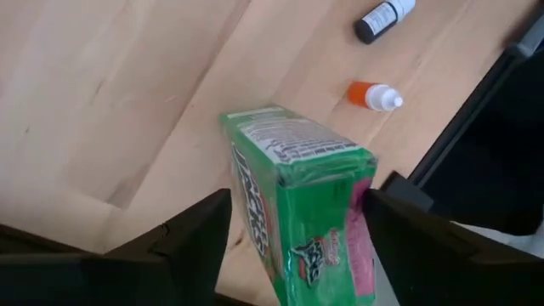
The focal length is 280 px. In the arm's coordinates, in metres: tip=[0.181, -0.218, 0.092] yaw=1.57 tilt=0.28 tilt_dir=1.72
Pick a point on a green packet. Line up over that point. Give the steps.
Green packet: pixel (304, 171)
Where the gripper would land: (299, 203)
Gap right in the picture ≈ -0.005 m
Gap up in the picture ≈ 0.020 m
Picture right, in the arm's axes = (cos(yaw), sin(yaw)) = (cos(1.57), sin(1.57)) = (0.001, 1.000)
Picture up, in the arm's axes = (-sin(yaw), cos(yaw)) = (-1.000, 0.001)
Move = gap right × picture right + gap up × picture up = -0.005 × (0.001, 1.000) + 0.020 × (-1.000, 0.001) = (-0.020, -0.005) m
Target = tip + move = (0.181, -0.218) + (-0.020, -0.005) = (0.161, -0.223) m
Distance to move = √((-0.020)² + (-0.005)²) = 0.021 m
Lined up before the move (within 0.02 m)? 0.021 ≥ 0.02, so no
